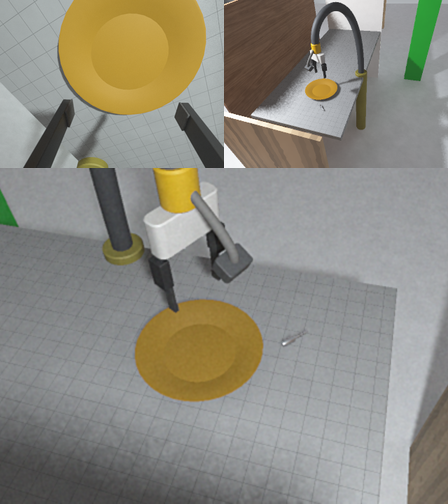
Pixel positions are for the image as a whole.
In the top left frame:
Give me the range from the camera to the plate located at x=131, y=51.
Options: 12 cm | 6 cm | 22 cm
22 cm
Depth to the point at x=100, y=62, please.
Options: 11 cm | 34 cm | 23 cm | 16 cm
23 cm
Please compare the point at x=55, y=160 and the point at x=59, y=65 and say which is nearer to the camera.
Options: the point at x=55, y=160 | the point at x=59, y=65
the point at x=59, y=65
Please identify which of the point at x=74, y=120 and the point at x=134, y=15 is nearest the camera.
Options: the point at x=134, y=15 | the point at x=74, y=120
the point at x=134, y=15
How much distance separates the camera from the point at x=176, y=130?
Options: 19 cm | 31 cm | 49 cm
31 cm
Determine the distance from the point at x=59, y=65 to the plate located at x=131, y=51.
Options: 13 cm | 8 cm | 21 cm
13 cm
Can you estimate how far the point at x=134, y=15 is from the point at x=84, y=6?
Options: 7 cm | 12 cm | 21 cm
7 cm
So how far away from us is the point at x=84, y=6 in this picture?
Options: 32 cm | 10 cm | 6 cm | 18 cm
18 cm
